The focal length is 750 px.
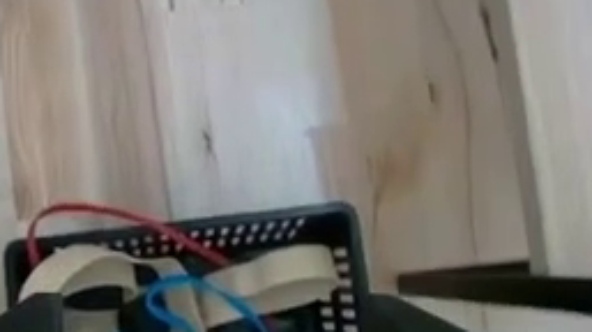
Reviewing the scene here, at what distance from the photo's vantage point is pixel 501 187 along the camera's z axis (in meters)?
0.408

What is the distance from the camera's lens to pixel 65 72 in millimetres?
376

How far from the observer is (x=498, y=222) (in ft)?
1.330

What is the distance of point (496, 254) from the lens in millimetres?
403

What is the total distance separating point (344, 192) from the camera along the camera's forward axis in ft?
1.291

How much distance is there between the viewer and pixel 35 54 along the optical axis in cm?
37.4

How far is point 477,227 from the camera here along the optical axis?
1.323 feet

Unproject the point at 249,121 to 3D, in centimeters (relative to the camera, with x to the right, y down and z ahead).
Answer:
(-2.5, -2.3, 39.0)

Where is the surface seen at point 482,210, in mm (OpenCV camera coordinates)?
(91, 23, 405)

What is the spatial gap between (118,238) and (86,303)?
4.9 cm

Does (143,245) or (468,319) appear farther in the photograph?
(468,319)

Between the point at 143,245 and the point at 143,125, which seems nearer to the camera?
the point at 143,245

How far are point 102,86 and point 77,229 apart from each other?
0.247 feet

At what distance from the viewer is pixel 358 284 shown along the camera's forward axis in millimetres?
335

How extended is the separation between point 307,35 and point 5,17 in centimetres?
15.8

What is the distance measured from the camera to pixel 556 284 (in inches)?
9.47

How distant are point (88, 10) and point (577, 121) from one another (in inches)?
9.49

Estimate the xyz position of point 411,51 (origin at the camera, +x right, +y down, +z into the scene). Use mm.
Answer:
(57, -59, 410)

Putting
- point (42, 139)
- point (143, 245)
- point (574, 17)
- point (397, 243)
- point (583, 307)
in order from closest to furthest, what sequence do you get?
point (583, 307) < point (574, 17) < point (143, 245) < point (42, 139) < point (397, 243)

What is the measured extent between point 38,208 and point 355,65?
7.09 inches

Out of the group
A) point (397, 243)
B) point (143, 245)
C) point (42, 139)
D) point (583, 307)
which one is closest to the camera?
point (583, 307)

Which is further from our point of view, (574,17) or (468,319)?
(468,319)

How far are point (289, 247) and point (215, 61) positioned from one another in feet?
0.359
